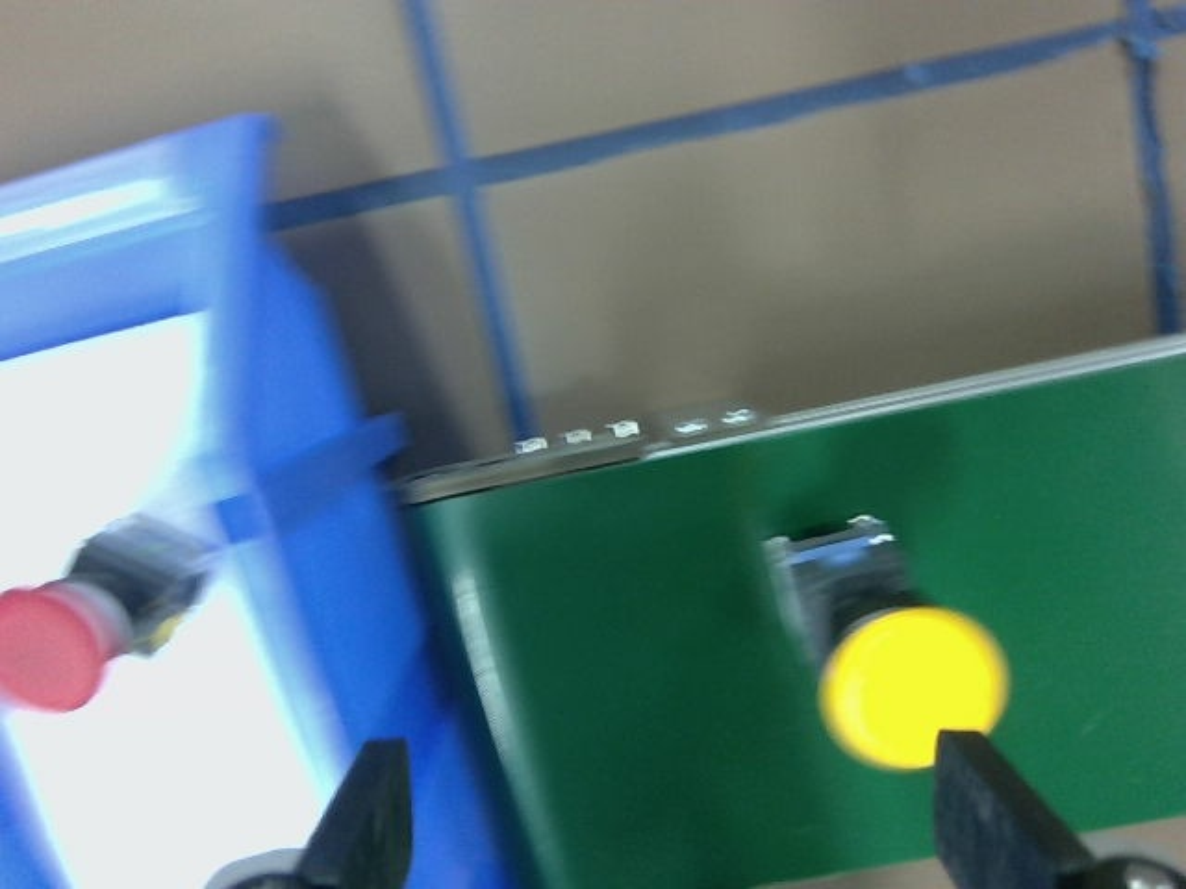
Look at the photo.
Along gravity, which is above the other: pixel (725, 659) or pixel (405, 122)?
It's pixel (725, 659).
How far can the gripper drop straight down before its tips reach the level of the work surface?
The drop is 7.7 inches.
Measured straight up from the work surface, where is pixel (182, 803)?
Its height is 2.7 inches.
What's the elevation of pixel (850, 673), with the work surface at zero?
Its height is 5.1 inches.
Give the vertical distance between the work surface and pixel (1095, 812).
Its height is 2.9 inches.
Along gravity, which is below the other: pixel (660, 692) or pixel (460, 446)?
It's pixel (460, 446).
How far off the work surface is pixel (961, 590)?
It's 2.8 inches up.
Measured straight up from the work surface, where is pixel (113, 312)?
It's 2.4 inches up.
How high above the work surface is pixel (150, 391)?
Its height is 2.5 inches.
